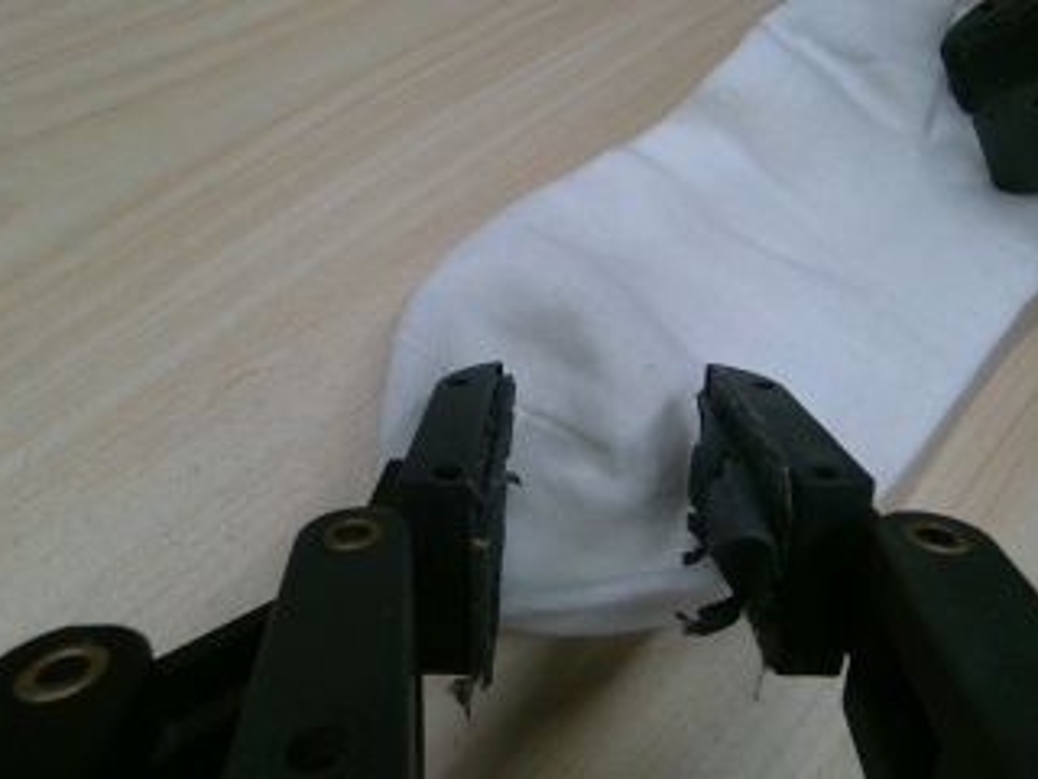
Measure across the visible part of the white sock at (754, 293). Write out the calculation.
Real size ≈ 8.4 cm
Opposite edges: (638, 138), (895, 482)
Size in the image = √((895 - 638)² + (482 - 138)²) = 429 px
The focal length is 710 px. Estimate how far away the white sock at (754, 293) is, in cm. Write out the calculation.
Distance = focal length × real size / size in the image = 710 × 8.4 / 429 = 13.9 cm
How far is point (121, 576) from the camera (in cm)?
10.3
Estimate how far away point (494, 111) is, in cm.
15.9
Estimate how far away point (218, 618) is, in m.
0.10
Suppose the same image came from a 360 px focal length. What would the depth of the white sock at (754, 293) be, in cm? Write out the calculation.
Distance = focal length × real size / size in the image = 360 × 8.4 / 429 = 7.0 cm
